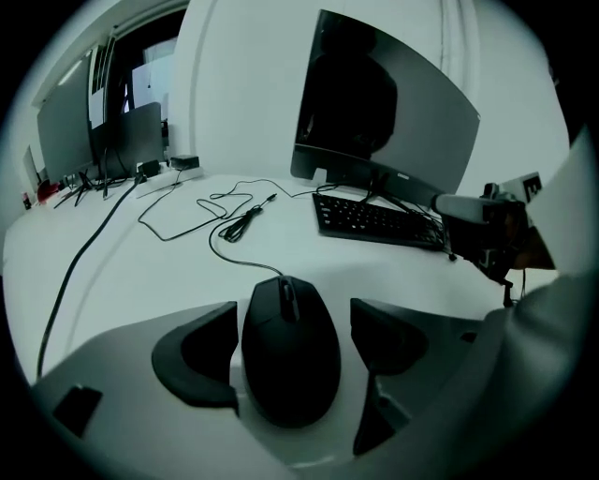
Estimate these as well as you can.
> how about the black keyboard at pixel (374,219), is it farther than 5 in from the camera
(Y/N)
Y
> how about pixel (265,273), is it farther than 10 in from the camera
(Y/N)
N
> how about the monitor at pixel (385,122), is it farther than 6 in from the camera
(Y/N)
Y
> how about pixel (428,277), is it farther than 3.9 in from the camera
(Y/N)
Y
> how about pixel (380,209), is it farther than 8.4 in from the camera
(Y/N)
Y
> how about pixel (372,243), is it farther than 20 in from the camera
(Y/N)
N
